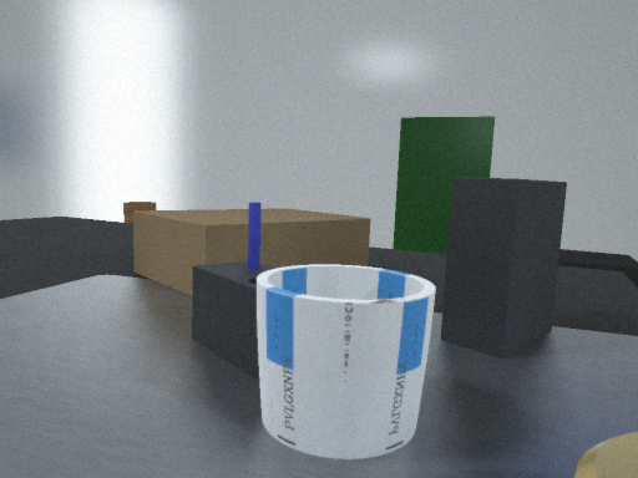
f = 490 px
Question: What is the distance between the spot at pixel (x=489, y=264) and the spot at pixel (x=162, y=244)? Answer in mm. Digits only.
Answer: 296

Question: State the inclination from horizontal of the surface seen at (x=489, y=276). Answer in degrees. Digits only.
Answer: 90

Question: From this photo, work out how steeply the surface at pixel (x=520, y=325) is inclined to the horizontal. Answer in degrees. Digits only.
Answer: 90

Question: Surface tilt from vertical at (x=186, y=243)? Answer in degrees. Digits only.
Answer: 0

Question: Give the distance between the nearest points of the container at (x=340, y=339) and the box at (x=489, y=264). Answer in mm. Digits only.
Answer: 94

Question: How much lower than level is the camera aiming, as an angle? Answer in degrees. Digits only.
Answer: 7

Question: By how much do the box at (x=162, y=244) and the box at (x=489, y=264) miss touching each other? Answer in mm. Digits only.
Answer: 174

